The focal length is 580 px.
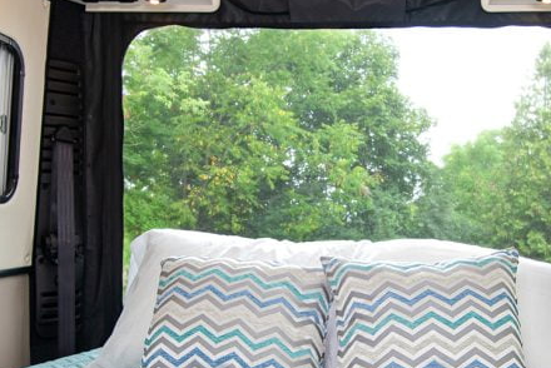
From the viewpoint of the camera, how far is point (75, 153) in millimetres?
2740

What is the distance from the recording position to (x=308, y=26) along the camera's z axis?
2619 mm

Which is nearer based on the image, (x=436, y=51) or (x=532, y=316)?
(x=532, y=316)

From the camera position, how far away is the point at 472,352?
1361 millimetres

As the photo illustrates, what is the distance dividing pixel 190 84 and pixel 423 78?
3.58ft

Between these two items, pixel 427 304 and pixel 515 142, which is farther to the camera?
pixel 515 142

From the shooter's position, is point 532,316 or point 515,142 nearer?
point 532,316

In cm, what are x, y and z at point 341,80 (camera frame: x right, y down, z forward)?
(32, -47, 277)

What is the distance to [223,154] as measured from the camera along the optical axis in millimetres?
2839

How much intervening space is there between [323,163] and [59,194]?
1152 millimetres

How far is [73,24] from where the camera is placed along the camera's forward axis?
2.80m

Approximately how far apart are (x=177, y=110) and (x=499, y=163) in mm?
1518

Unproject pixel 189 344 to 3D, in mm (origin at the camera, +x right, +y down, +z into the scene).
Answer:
(-218, 425, 1518)

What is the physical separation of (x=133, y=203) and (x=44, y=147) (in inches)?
16.8

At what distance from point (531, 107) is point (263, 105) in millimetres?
1240

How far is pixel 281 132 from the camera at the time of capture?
9.20 feet

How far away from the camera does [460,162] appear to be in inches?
103

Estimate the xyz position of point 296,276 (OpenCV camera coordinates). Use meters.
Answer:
(0.07, 0.27, 1.65)

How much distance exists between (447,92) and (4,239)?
1987 millimetres

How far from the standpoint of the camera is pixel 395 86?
273 centimetres

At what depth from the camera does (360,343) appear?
4.79ft
